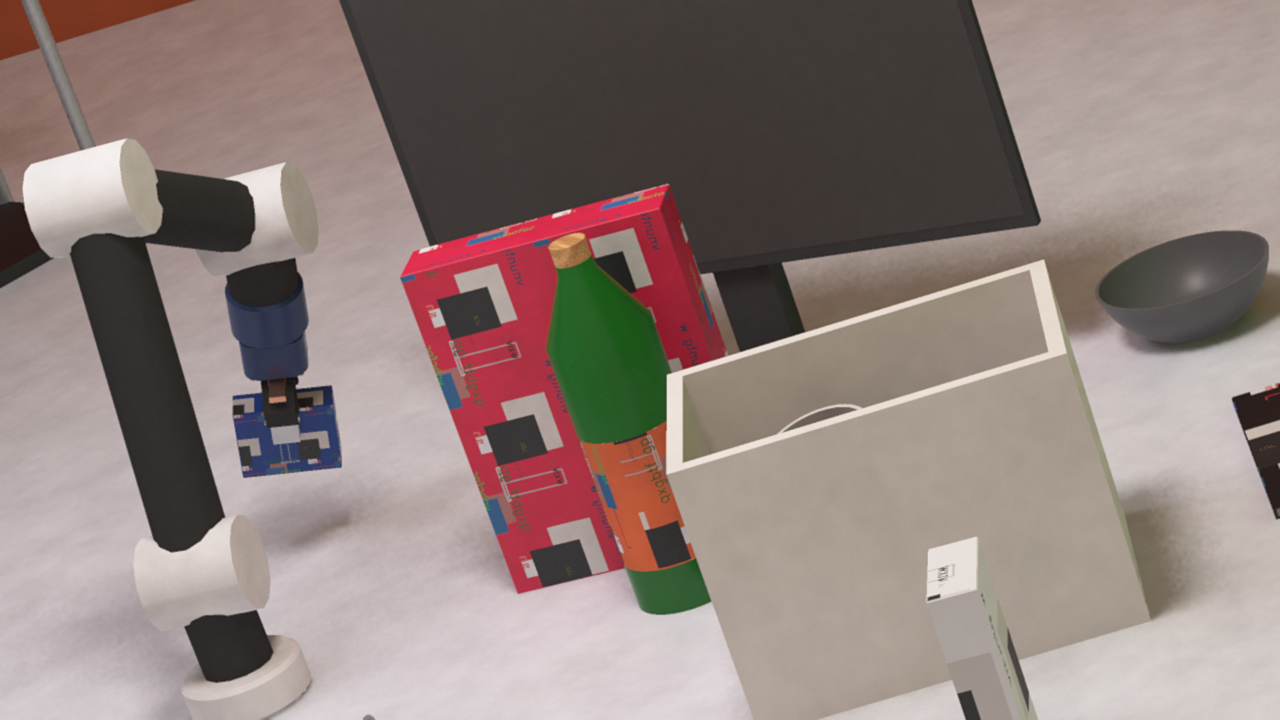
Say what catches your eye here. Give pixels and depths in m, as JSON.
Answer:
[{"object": "box", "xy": [288, 455], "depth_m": 3.771}, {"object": "monitor", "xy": [704, 119], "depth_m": 3.670}]

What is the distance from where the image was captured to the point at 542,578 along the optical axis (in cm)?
355.9

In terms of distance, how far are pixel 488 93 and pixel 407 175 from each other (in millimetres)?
127

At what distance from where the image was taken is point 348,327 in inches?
171.38

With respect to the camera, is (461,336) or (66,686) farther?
(66,686)

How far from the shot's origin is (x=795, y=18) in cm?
358.7

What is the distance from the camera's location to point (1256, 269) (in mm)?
3558

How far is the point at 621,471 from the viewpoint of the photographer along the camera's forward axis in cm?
338.4

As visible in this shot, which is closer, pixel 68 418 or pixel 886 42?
pixel 886 42

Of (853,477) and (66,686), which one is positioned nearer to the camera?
(853,477)

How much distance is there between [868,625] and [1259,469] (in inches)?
14.28

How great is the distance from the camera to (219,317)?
178.05 inches

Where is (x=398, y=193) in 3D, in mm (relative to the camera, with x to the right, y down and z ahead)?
(-265, -183, 4723)

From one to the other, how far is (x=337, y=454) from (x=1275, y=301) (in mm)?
827

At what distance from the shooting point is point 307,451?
3770 mm

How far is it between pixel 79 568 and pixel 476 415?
0.614 m

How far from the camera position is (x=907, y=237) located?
364.0cm

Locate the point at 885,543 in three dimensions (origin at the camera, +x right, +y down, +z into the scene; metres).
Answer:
(0.178, 0.133, 3.114)
